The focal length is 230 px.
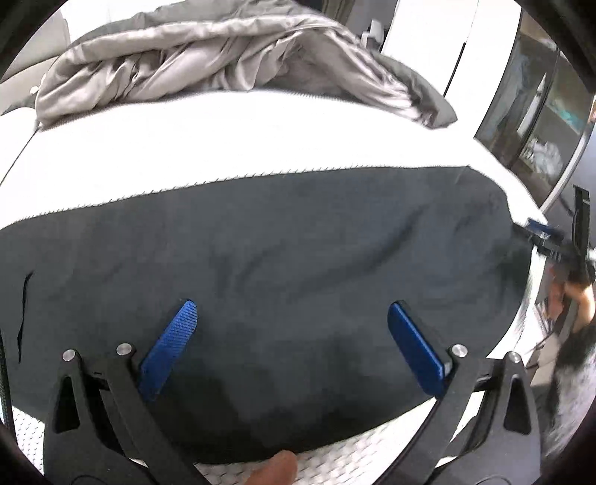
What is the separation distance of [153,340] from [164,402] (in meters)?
0.08

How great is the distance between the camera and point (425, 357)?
0.07m

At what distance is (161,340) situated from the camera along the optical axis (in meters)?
0.08

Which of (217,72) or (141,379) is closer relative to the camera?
(141,379)

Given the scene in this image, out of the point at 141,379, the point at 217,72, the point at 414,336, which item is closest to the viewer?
the point at 141,379

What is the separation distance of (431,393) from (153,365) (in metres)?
0.11

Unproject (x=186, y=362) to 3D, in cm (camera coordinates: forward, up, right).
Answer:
(13.1, -8.4, -7.3)

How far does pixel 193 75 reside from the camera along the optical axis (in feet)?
1.46

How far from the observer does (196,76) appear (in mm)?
452

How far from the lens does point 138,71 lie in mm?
368

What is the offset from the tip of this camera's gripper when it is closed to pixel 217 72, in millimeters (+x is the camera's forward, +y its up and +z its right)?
(343, 483, -200)

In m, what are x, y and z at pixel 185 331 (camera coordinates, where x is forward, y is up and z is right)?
(0.104, -0.047, -0.056)

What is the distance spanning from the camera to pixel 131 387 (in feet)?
0.16

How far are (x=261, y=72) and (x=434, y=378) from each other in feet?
2.22

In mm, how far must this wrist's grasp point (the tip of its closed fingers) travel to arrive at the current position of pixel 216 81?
621

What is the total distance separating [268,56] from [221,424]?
0.68 metres

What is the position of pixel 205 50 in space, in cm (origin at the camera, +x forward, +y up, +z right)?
(41.1, 48.7, -22.3)

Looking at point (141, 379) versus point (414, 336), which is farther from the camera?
point (414, 336)

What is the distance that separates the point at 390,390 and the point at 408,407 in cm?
2.3

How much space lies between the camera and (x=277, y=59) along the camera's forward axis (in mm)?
463

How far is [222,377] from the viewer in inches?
5.14

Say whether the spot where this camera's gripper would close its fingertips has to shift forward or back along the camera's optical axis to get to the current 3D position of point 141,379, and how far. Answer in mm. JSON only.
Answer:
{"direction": "back", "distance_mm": 74}

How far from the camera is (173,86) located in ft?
1.44

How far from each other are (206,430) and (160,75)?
681 mm

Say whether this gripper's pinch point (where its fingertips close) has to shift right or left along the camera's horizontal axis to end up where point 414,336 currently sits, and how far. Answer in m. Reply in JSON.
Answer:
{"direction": "right", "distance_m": 0.053}

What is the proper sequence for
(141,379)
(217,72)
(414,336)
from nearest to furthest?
(141,379)
(414,336)
(217,72)
